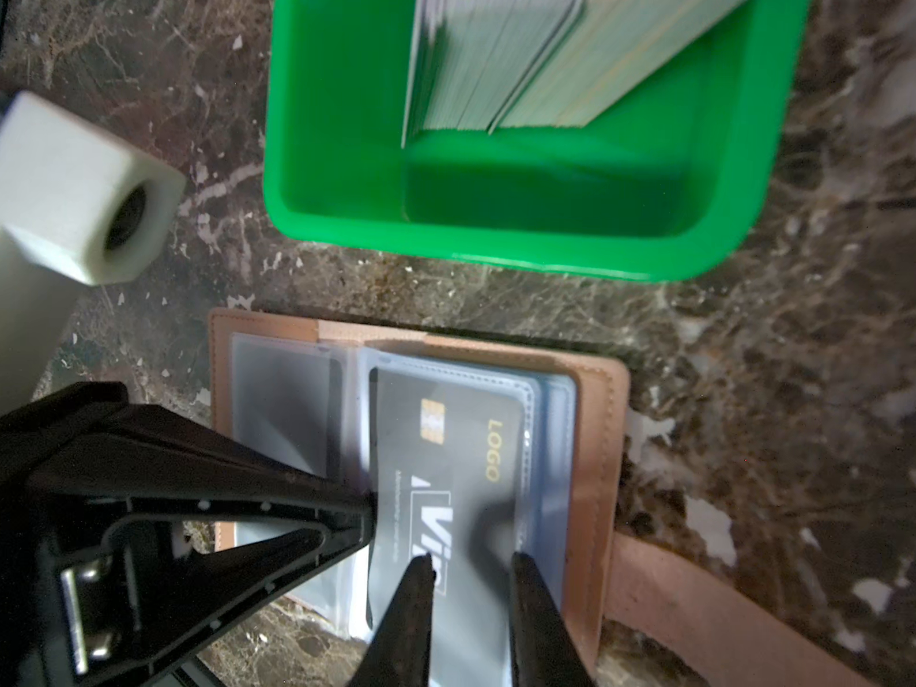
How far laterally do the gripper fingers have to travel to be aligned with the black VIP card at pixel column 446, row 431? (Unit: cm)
Left 0.4 cm
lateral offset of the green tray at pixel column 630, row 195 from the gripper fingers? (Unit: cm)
Right 4.0 cm
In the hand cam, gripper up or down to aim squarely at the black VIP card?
Up
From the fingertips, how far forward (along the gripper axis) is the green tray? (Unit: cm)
3.5 cm
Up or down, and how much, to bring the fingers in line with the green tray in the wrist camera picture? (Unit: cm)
Up 7.8 cm
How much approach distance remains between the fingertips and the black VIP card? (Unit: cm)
2.6 cm
